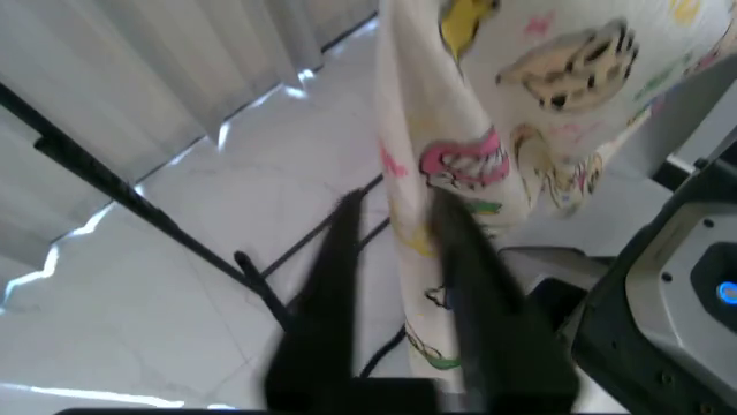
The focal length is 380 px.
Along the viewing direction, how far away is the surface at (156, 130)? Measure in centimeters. 132.9
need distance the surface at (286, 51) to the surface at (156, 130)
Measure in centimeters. 55.8
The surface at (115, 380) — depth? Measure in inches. 42.0
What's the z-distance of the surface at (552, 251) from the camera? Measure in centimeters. 79.4
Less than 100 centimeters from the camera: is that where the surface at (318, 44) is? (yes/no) No.
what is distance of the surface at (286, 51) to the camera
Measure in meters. 1.425
